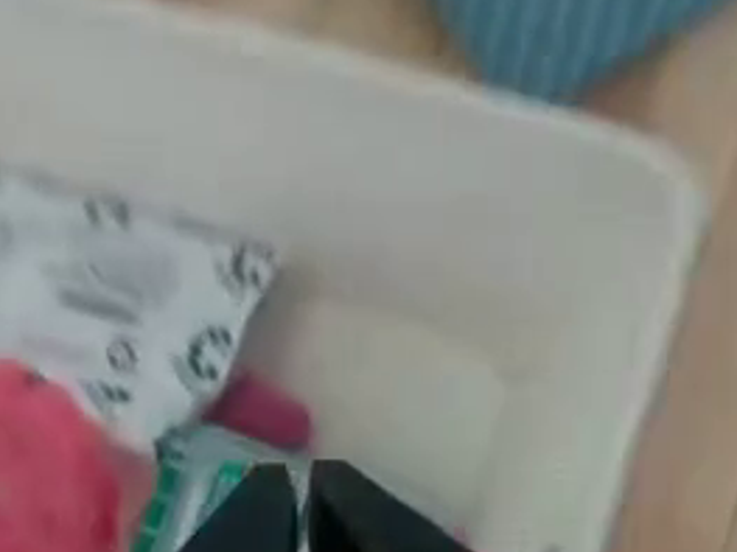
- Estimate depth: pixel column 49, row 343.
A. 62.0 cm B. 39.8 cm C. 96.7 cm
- B.
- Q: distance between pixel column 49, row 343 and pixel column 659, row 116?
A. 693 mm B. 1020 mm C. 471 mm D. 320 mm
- D.
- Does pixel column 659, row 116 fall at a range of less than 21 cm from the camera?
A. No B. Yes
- A.
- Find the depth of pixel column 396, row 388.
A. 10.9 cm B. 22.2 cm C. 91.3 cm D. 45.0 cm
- D.
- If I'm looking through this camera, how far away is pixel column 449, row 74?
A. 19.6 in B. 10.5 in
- A.
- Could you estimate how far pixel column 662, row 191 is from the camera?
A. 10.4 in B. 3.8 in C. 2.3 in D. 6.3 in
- A.
